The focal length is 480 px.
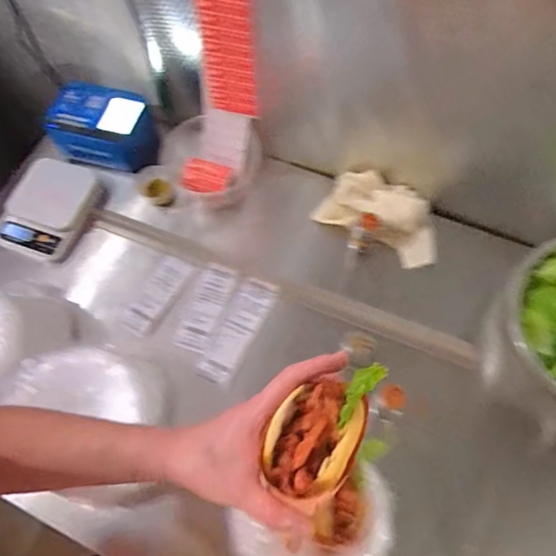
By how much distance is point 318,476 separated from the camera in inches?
13.39

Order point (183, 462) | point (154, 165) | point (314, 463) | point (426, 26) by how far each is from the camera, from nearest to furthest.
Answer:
point (314, 463), point (183, 462), point (426, 26), point (154, 165)

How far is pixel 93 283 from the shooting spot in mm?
804

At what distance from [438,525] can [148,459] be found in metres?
0.624

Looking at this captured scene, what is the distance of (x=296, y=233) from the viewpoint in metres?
0.856

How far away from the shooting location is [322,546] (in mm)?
543

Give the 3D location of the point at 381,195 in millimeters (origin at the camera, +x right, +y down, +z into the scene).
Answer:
(175, -139, 804)

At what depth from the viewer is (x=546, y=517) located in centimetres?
75.3

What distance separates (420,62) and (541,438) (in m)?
0.611

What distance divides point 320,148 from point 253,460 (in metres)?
0.584

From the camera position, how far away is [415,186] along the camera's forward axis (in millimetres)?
836

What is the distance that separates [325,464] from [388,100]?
1.831 feet

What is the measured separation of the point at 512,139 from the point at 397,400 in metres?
0.430

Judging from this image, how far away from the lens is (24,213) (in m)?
0.844

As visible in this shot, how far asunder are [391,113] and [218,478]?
1.934ft

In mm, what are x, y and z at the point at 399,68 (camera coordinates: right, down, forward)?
(167, -288, 653)

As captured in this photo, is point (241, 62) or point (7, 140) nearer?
point (241, 62)

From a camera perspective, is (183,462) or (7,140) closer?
(183,462)

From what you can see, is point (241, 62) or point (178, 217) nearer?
point (241, 62)

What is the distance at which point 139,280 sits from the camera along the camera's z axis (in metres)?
0.805

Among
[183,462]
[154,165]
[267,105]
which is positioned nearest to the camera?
[183,462]

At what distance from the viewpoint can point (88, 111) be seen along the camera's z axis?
2.726 ft

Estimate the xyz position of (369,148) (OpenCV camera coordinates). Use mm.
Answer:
(155, -218, 805)
